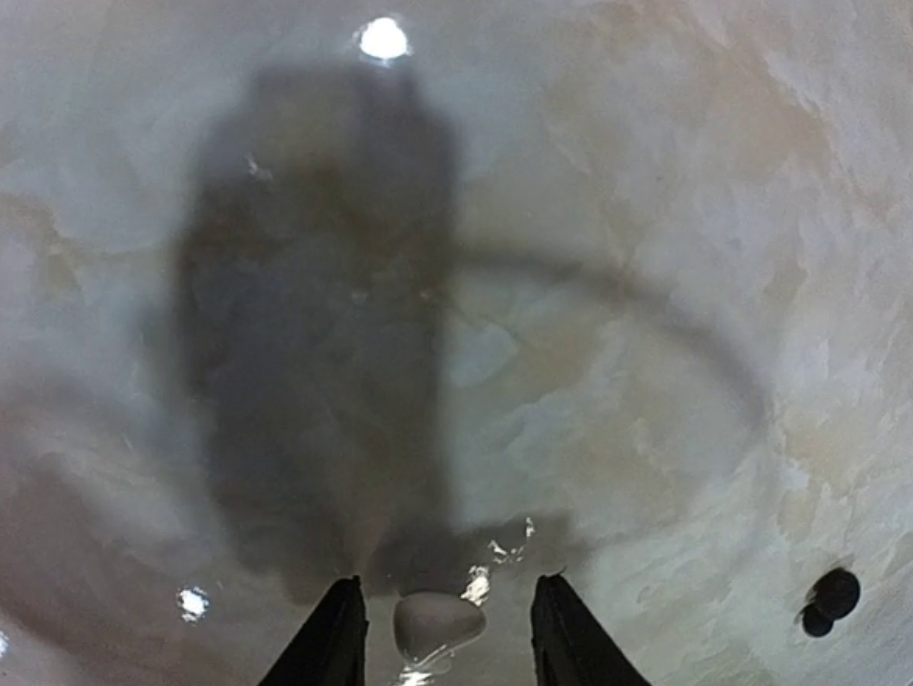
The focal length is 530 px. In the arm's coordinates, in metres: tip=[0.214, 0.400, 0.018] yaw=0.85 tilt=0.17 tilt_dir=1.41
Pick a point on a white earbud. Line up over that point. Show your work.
White earbud: pixel (440, 625)
Going straight down, the gripper lands at: (442, 576)
Offset right in the picture ≈ -0.001 m
Offset up in the picture ≈ -0.009 m
Picture right, in the arm's axes = (cos(yaw), sin(yaw)) = (cos(0.85), sin(0.85)) = (0.660, 0.751)
Picture up, in the arm's axes = (-sin(yaw), cos(yaw)) = (-0.751, 0.660)
Move = offset right × picture right + offset up × picture up = -0.001 × (0.660, 0.751) + (-0.009) × (-0.751, 0.660) = (0.006, -0.007) m
Target = tip + move = (0.214, 0.400) + (0.006, -0.007) = (0.220, 0.393) m
Distance to move = √(0.006² + (-0.007)²) = 0.009 m
Lined up before moving (within 0.02 m)? 0.009 < 0.02, so yes
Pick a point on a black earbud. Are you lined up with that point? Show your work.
Black earbud: pixel (832, 599)
Going straight down, the gripper lands at: (442, 576)
Offset right in the picture ≈ 0.131 m
Offset up in the picture ≈ -0.052 m
Picture right, in the arm's axes = (cos(yaw), sin(yaw)) = (cos(0.85), sin(0.85)) = (0.660, 0.751)
Picture up, in the arm's axes = (-sin(yaw), cos(yaw)) = (-0.751, 0.660)
Move = offset right × picture right + offset up × picture up = 0.131 × (0.660, 0.751) + (-0.052) × (-0.751, 0.660) = (0.126, 0.064) m
Target = tip + move = (0.214, 0.400) + (0.126, 0.064) = (0.340, 0.464) m
Distance to move = √(0.126² + 0.064²) = 0.141 m
Lined up (within 0.02 m)? 0.141 ≥ 0.02, so no
